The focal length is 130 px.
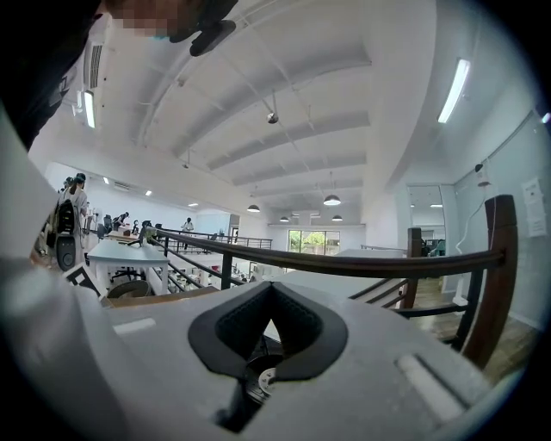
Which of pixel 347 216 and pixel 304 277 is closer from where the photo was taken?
pixel 304 277

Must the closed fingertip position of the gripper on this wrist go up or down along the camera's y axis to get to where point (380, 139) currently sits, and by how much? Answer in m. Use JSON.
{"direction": "up", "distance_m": 1.581}

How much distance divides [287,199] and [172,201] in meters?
5.310

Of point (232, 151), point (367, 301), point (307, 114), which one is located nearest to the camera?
point (367, 301)

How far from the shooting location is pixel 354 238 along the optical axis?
5504mm

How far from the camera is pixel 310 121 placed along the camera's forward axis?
8.615 feet

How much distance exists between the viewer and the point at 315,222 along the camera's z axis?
624.5 centimetres

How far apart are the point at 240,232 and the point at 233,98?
473.2 cm

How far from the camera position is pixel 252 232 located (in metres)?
5.839

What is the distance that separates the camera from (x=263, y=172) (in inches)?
205.13

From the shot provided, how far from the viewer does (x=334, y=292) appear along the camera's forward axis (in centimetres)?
170.7

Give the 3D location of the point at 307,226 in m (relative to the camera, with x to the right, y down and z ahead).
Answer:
(1.657, 0.462, 6.075)

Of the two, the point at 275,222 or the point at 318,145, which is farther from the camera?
the point at 275,222

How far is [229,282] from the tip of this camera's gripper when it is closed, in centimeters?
84.9

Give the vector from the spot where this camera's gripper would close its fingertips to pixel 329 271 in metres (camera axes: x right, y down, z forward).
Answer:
(0.249, 0.182, 0.404)

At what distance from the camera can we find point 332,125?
265.0cm

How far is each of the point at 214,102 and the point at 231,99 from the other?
0.378 metres

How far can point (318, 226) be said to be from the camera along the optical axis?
6.046m

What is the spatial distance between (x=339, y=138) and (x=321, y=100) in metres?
1.242

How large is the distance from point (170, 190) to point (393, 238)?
6.948 meters

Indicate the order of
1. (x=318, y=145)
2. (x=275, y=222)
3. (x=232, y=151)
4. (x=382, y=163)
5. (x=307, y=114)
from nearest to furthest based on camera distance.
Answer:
1. (x=382, y=163)
2. (x=307, y=114)
3. (x=318, y=145)
4. (x=232, y=151)
5. (x=275, y=222)

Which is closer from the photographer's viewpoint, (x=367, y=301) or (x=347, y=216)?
(x=367, y=301)

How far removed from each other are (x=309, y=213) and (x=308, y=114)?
4.378 meters

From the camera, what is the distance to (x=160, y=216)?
446.4cm

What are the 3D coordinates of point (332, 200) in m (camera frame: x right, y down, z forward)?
(1.799, -0.516, 3.697)

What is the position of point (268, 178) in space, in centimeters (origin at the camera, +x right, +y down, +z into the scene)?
(-20.1, -155.4, 509.1)

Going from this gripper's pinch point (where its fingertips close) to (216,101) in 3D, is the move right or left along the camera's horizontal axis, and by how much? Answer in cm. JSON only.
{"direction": "left", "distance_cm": 122.5}
